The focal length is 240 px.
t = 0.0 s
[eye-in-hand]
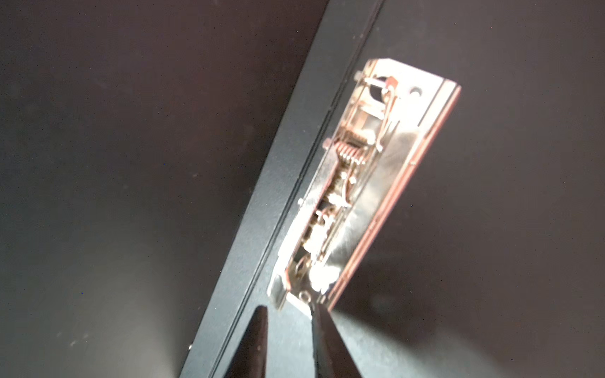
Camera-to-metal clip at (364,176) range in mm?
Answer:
91 mm.
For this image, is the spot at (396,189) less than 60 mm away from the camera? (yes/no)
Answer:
No.
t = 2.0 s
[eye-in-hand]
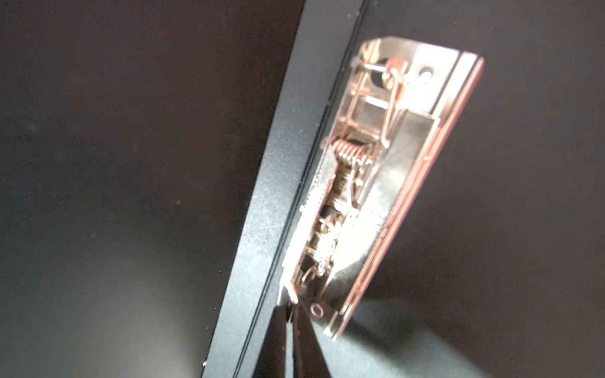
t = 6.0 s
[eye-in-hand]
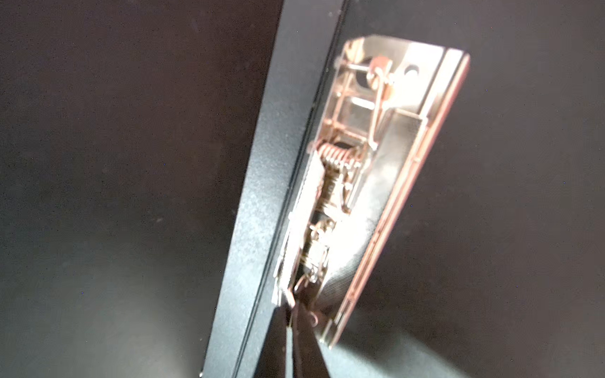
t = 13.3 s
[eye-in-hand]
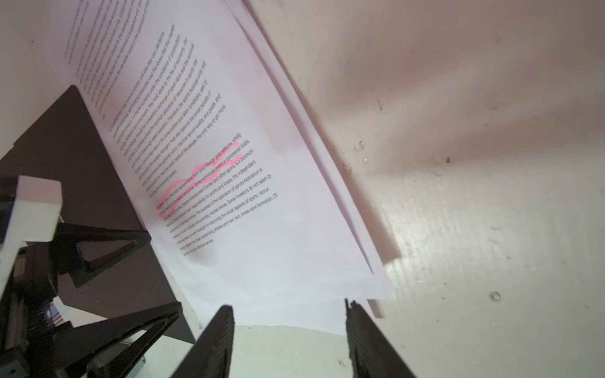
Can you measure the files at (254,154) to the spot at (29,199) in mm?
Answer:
133 mm.
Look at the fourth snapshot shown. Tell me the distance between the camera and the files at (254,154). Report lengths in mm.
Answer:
159 mm.
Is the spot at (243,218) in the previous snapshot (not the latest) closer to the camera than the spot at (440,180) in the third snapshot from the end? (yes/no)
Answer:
No.
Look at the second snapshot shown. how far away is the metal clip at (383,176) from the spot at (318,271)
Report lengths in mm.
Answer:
45 mm.
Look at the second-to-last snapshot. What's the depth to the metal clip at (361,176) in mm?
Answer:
84 mm.
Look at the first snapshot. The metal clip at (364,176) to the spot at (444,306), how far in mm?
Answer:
51 mm.
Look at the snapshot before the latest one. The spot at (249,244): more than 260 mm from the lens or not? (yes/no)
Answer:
No.
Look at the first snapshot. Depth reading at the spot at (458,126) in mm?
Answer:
80 mm.
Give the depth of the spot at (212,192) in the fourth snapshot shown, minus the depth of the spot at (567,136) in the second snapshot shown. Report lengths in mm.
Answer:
126 mm.
